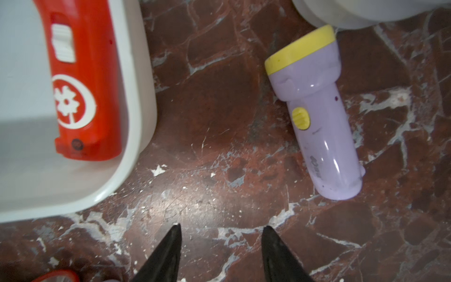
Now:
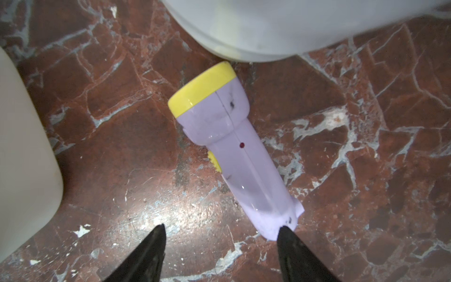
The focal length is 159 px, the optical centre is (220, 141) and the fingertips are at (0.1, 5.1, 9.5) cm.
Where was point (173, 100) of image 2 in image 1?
[276, 55]
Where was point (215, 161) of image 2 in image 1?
[305, 115]
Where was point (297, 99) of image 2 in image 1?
[369, 75]
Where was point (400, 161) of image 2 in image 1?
[449, 147]
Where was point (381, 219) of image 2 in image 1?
[423, 201]
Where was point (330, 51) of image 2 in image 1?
[405, 34]
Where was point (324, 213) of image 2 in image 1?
[373, 187]
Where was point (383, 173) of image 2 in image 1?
[433, 157]
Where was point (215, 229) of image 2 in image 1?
[274, 187]
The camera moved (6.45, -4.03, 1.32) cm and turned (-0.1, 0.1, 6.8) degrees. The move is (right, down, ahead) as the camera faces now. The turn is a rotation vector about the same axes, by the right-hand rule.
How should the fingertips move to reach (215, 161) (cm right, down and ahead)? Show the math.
Same point in image 1: (305, 115)
Lens distortion: small
Without the rotation = (305, 115) rotated by (0.1, -0.1, -6.8) degrees = (301, 105)
Disparity in x = 301 − 215 = 86 px
Pixels from centre = 301 − 220 = 81 px
Depth = (focal length × move right − pixels from centre × move ahead) / disparity = (159 × 6.45 − 81 × 1.32) / 86 = (1025.55 − 106.92) / 86 = 918.63 / 86 = 10.7 cm
Right of the camera ≈ -0.3 cm
Down from the camera ≈ 1.2 cm
Offset = (right, down, depth) − fingertips = (-0.3, 1.2, 10.7) − (0.1, 5.1, 9.5) = (-0.4, -3.9, 1.2) cm
If I closed now, would that point be between the fingertips? no
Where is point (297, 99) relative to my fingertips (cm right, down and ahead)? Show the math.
Same point in image 1: (369, 75)
Lens distortion: small
Without the rotation = (369, 75) rotated by (0.1, -0.1, -6.8) degrees = (360, 58)
Disparity in x = 360 − 297 = 63 px
Pixels from centre = 360 − 220 = 140 px
Depth = (focal length × move right − pixels from centre × move ahead) / disparity = (159 × 6.45 − 140 × 1.32) / 63 = (1025.55 − 184.8) / 63 = 840.75 / 63 = 13.3 cm
Right of the camera ≈ 6.6 cm
Down from the camera ≈ -3.3 cm
Offset = (right, down, depth) − fingertips = (6.6, -3.3, 13.3) − (0.1, 5.1, 9.5) = (6.5, -8.4, 3.8) cm
If I closed now, would that point be between the fingertips? no
